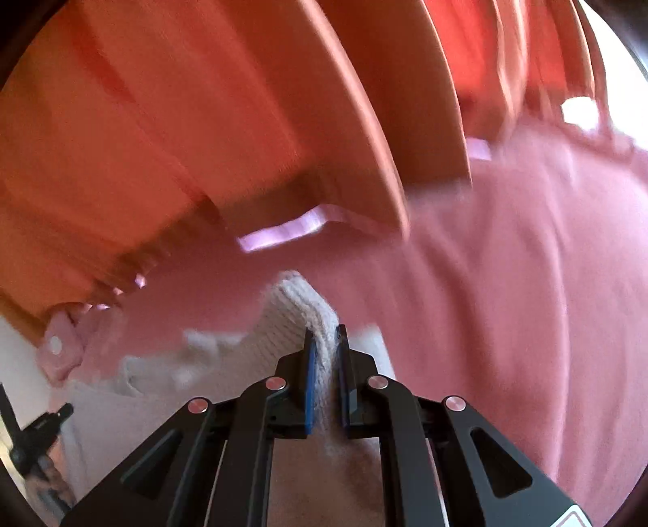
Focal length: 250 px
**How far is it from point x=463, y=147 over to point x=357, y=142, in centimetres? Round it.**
14 centimetres

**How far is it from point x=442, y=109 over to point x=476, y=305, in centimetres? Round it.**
20 centimetres

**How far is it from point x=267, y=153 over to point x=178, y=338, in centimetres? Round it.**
25 centimetres

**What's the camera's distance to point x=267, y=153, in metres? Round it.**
0.25 metres

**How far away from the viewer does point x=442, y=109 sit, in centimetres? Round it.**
20 centimetres

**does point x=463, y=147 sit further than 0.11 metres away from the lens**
yes

